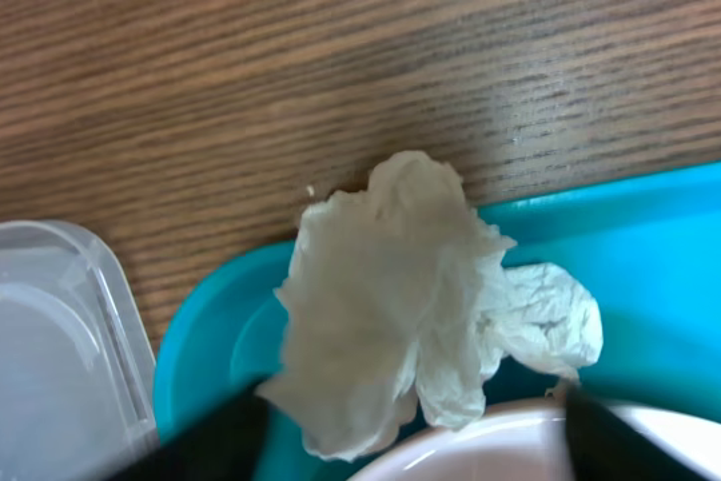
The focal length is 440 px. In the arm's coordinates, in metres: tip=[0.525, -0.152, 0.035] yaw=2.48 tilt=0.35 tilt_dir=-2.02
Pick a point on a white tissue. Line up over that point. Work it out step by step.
White tissue: at (411, 313)
Where the gripper would land: (419, 368)
Gap right in the picture: about -0.001 m
Gap up in the picture: about 0.014 m
Picture right, in the arm's axes = (cos(yaw), sin(yaw)) = (cos(2.48), sin(2.48)) = (-0.789, 0.614)
Picture up, in the arm's axes = (-sin(yaw), cos(yaw)) = (-0.614, -0.789)
Move = gap right * picture right + gap up * picture up = -0.001 * (-0.789, 0.614) + 0.014 * (-0.614, -0.789) = (-0.008, -0.012) m
Target = tip + move = (0.525, -0.152) + (-0.008, -0.012) = (0.517, -0.164) m
Distance to move = sqrt((-0.008)^2 + (-0.012)^2) = 0.014 m
Lined up before the move (within 0.02 m)? 0.014 < 0.02, so yes
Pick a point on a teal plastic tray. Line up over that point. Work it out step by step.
Teal plastic tray: at (700, 247)
Where the gripper would land: (419, 368)
Gap right in the picture: about 0.079 m
Gap up in the picture: about 0.029 m
Picture right, in the arm's axes = (cos(yaw), sin(yaw)) = (cos(2.48), sin(2.48)) = (-0.789, 0.614)
Picture up, in the arm's axes = (-sin(yaw), cos(yaw)) = (-0.614, -0.789)
Move = gap right * picture right + gap up * picture up = 0.079 * (-0.789, 0.614) + 0.029 * (-0.614, -0.789) = (-0.080, 0.026) m
Target = tip + move = (0.525, -0.152) + (-0.080, 0.026) = (0.445, -0.126) m
Distance to move = sqrt((-0.080)^2 + 0.026^2) = 0.084 m
Lined up before the move (within 0.02 m)? 0.084 >= 0.02, so no
